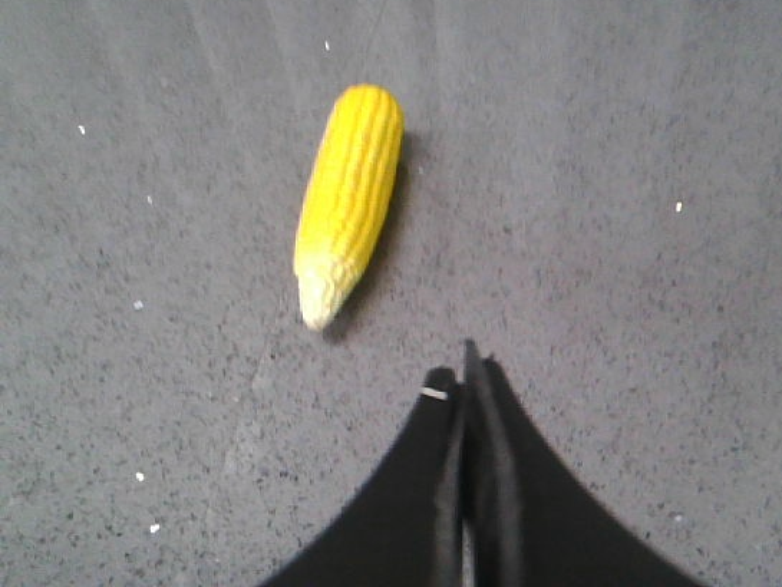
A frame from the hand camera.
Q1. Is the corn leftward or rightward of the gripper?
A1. left

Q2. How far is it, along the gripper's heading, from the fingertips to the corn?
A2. about 10.8 inches

